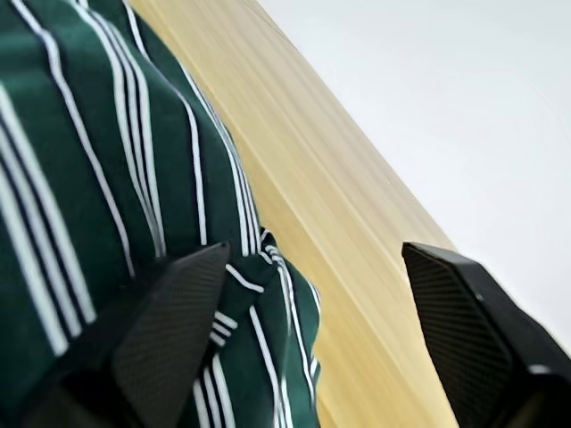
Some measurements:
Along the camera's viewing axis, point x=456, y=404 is 6.8 cm out.
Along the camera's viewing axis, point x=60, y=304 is 6.7 cm out.
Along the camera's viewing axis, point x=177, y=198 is 10.2 cm out.
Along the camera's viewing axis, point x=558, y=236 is 44.6 cm out.
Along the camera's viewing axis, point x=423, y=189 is 53.5 cm out.
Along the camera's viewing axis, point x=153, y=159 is 9.7 cm out.
